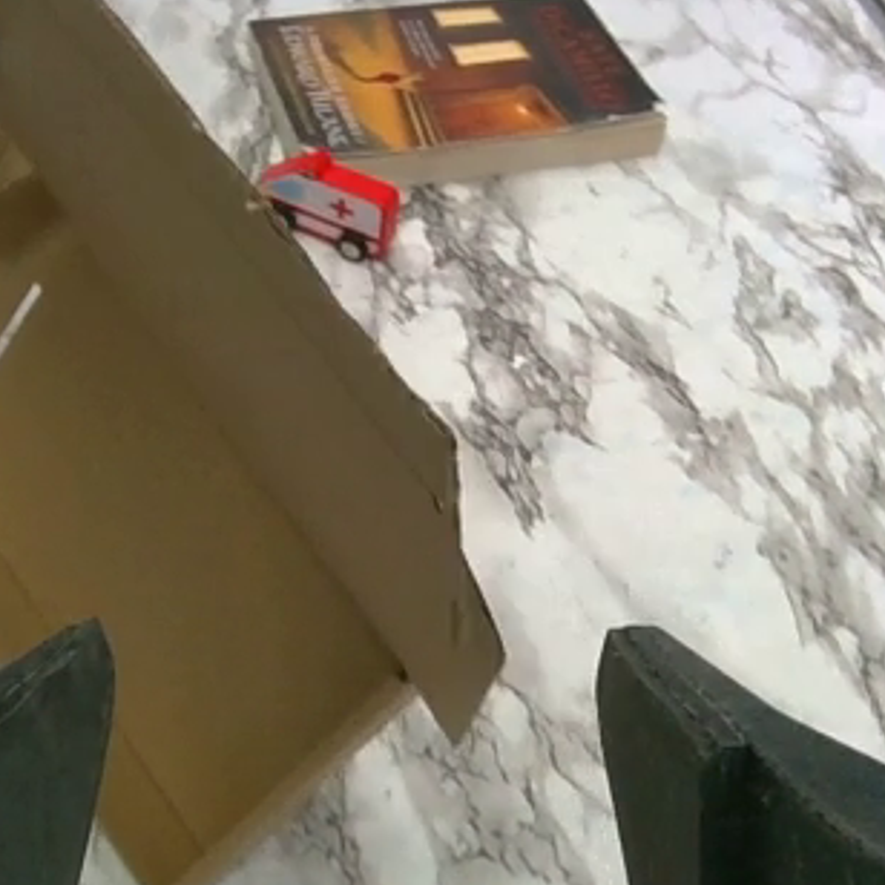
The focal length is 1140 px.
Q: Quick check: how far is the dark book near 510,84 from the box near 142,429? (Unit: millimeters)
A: 331
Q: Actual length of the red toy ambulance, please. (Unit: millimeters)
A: 65
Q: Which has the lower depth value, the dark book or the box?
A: box
